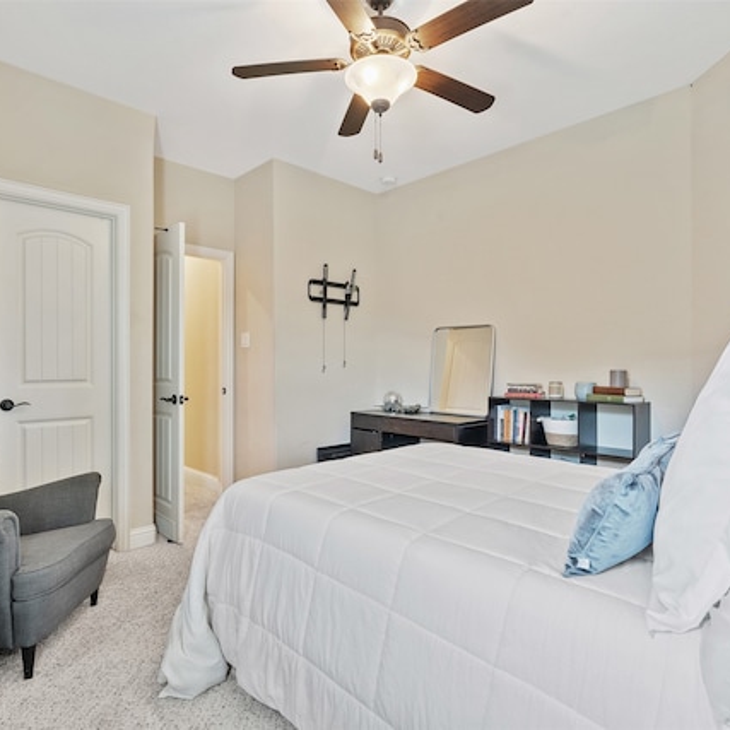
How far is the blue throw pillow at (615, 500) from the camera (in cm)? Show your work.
Opposite edges: (678, 435), (564, 575)
True span ≈ 38.9 cm
Apparent span = √((678 - 564)² + (575 - 435)²) = 181 px
Focal length ≈ 480 px
Depth = focal length × true span / apparent span = 480 × 38.9 / 181 = 103.2 cm
